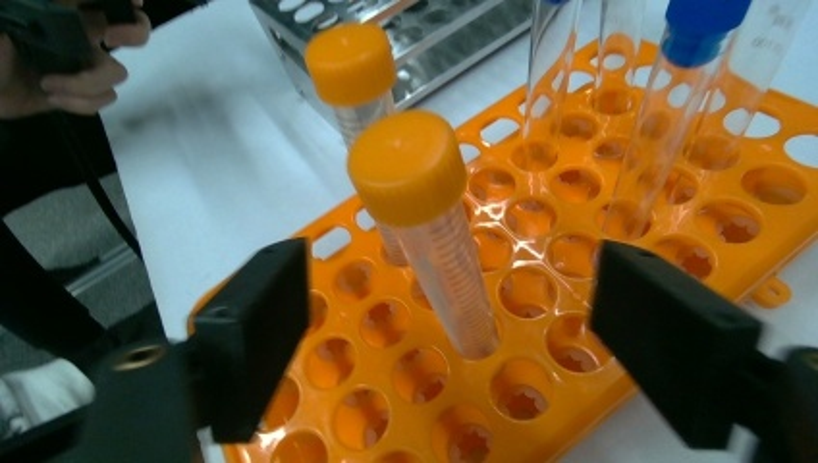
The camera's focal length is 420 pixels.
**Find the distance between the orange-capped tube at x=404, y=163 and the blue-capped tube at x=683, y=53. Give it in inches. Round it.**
Approx. 3 in.

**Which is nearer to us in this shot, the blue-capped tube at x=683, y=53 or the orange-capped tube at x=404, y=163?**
The orange-capped tube.

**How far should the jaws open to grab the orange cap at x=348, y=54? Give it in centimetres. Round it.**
Approx. 2 cm.

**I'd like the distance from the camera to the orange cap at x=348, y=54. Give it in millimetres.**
Approx. 95 mm.

